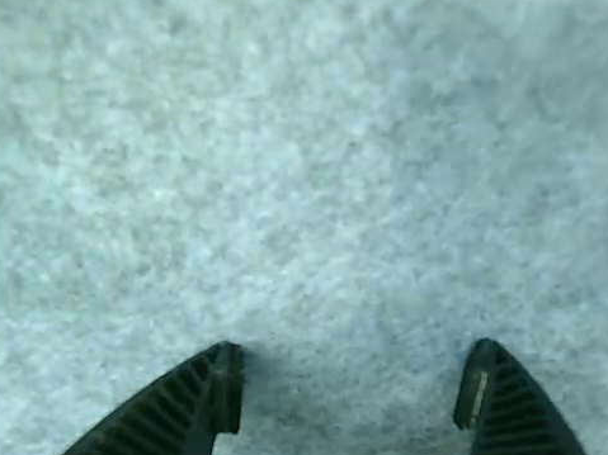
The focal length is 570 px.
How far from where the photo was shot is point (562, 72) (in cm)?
9.3

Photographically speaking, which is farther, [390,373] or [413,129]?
[390,373]

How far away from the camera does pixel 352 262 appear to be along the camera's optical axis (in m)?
0.106

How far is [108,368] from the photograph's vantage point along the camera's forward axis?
0.115 m

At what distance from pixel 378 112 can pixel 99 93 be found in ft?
0.149

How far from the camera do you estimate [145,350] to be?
113 mm

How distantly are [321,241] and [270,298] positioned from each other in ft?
0.050

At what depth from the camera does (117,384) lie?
0.117 m

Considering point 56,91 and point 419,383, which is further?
point 419,383

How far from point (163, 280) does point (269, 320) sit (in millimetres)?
22

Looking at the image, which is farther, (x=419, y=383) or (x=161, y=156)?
(x=419, y=383)

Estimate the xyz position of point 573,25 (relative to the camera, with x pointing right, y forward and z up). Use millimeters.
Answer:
(41, 90, 31)

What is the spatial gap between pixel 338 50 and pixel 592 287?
2.56 inches

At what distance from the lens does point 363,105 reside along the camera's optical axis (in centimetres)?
9.4

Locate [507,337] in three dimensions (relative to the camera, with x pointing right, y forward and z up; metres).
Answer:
(0.040, 0.114, -0.022)

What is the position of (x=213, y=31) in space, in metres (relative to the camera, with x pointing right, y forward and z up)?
(-0.014, 0.089, 0.030)

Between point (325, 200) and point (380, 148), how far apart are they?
13mm

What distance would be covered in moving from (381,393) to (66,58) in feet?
0.284

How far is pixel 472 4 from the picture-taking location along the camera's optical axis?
0.089 meters

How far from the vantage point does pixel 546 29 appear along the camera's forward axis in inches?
3.56

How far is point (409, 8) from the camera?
0.089 meters
